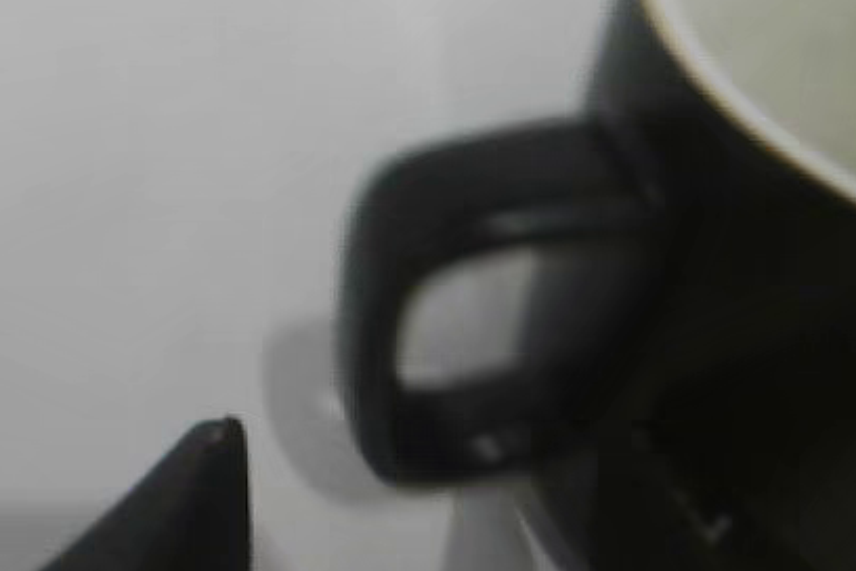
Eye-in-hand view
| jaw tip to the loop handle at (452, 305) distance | 2.3 inches |
